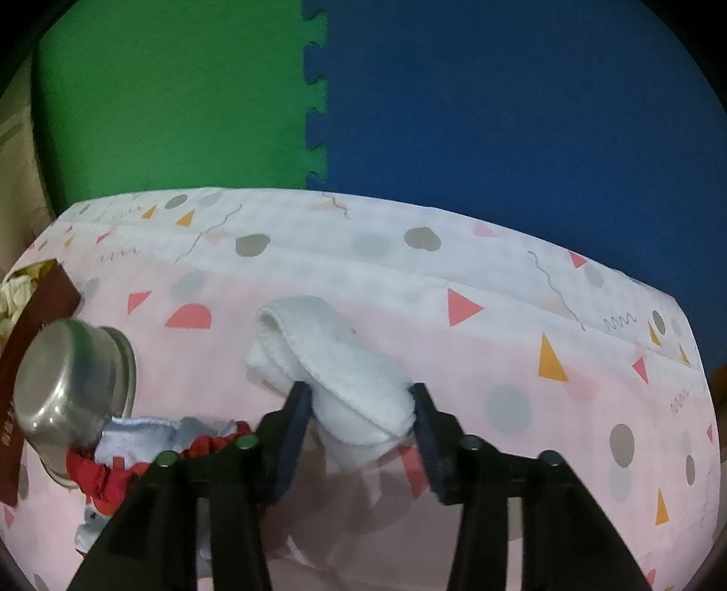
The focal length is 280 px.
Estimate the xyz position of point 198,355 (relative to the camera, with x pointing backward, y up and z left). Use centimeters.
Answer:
(-14.4, -2.5, 9.4)

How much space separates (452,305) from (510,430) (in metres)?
0.087

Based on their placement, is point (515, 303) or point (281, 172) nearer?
point (515, 303)

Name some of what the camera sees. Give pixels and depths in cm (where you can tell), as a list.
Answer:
- tin box (39, 314)
- blue foam mat (523, 100): 15.5 cm
- patterned tablecloth (500, 318): 17.0 cm
- steel bowl (68, 387)
- folded washcloth (334, 364): 11.0 cm

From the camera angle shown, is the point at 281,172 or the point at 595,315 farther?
the point at 281,172

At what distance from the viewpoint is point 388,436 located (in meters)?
0.100

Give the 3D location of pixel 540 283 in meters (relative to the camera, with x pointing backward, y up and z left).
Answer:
(-0.194, 0.024, -0.149)

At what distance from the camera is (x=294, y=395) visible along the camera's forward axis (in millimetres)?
104

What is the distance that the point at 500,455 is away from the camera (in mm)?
67

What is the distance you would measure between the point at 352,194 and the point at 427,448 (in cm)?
25.7

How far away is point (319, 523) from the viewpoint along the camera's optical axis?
0.094 m

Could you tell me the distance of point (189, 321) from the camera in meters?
0.160

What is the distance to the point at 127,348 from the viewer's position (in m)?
0.142

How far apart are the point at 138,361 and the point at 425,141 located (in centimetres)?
28.7

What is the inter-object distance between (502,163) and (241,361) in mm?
264

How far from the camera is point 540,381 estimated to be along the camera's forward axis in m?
0.140

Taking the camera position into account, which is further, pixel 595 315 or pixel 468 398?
pixel 595 315

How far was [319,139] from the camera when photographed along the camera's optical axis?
24.1 cm
